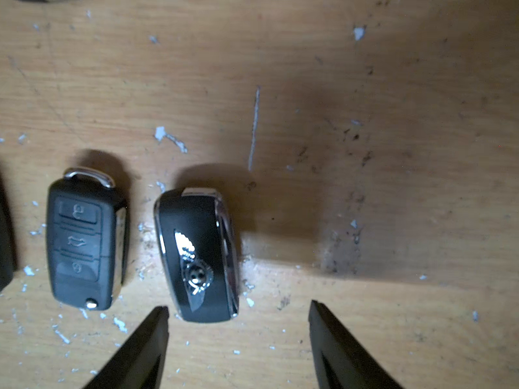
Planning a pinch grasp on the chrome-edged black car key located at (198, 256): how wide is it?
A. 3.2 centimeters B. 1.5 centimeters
A.

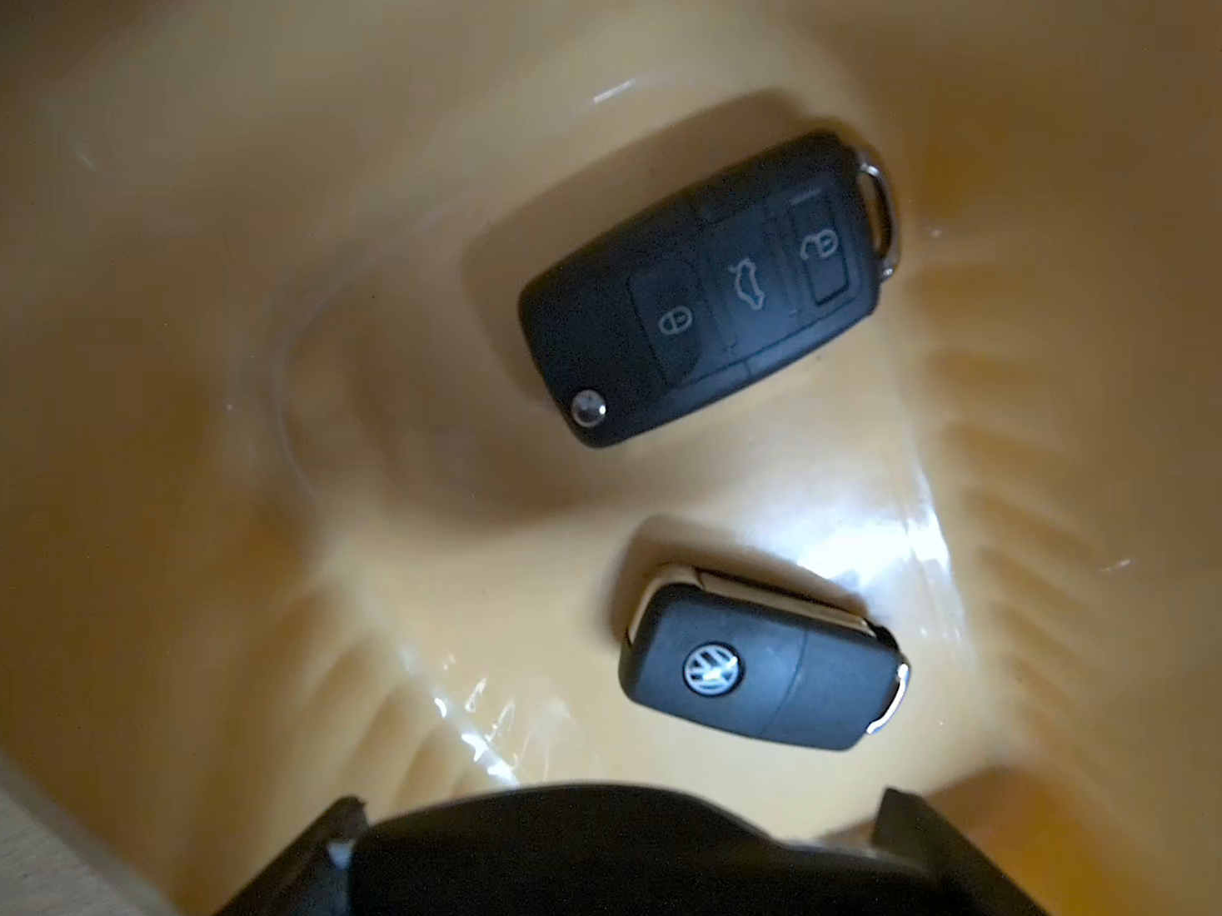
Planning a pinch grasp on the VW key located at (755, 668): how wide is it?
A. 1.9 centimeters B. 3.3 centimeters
B.

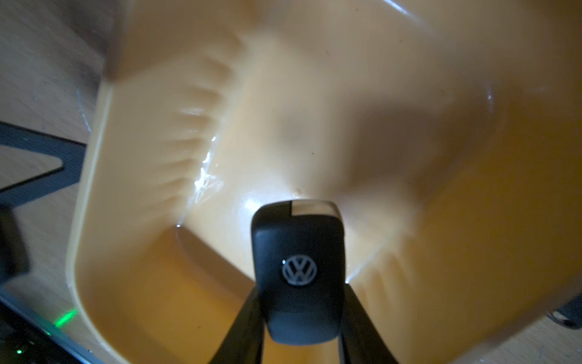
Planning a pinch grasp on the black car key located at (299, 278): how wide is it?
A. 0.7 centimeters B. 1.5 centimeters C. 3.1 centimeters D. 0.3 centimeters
C.

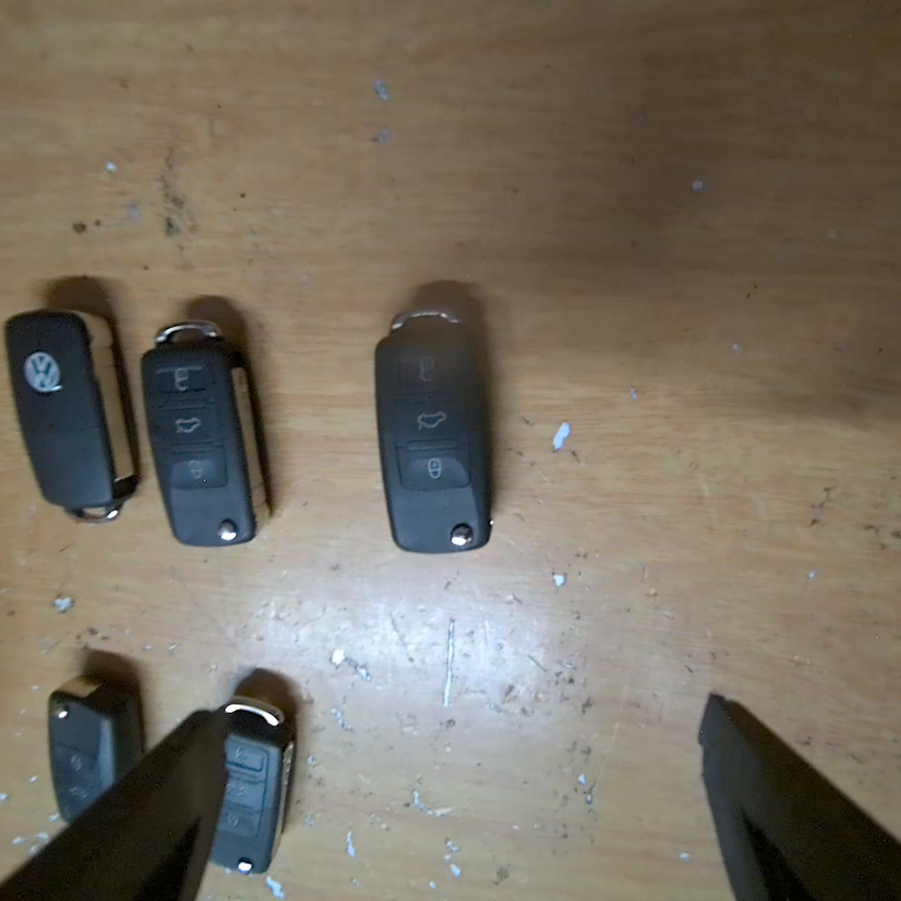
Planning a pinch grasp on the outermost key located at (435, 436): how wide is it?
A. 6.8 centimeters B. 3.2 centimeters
B.

